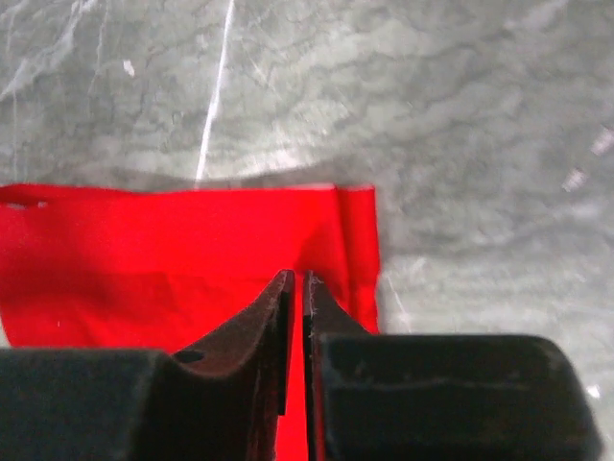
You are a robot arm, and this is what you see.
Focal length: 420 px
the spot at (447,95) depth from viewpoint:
5 inches
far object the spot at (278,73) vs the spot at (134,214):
The spot at (134,214)
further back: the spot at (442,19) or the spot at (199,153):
The spot at (199,153)
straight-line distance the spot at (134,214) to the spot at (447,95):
5 inches
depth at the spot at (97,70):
6 inches
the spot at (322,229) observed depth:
6 inches
